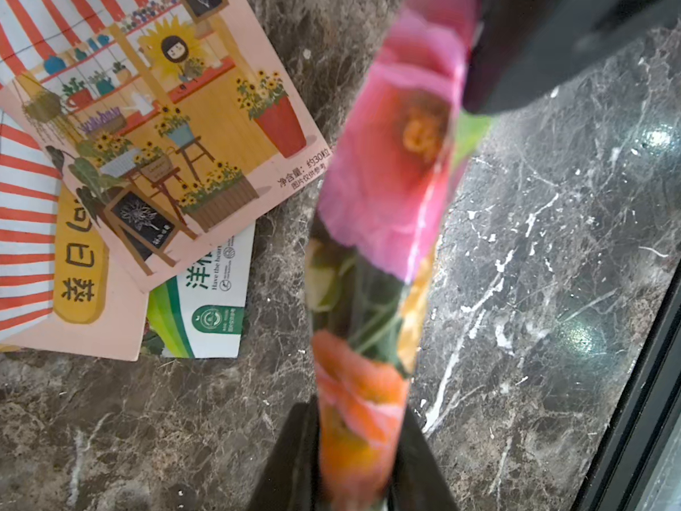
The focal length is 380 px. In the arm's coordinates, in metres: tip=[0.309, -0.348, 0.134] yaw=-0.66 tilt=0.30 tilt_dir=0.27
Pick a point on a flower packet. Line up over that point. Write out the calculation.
Flower packet: pixel (390, 146)
Spot straight below the gripper: (350, 420)
Error right in the picture: about 0.001 m
Error up in the picture: about 0.066 m
Picture right, in the arm's axes = (cos(yaw), sin(yaw)) = (cos(-0.66), sin(-0.66)) = (0.790, -0.613)
Picture up, in the arm's axes = (-sin(yaw), cos(yaw)) = (0.613, 0.790)
Move = error right * picture right + error up * picture up = 0.001 * (0.790, -0.613) + 0.066 * (0.613, 0.790) = (0.041, 0.052) m
Target = tip + move = (0.309, -0.348) + (0.041, 0.052) = (0.350, -0.296) m
Length of the move = sqrt(0.041^2 + 0.052^2) = 0.066 m
Lined up before the move (within 0.02 m)? 0.066 >= 0.02, so no
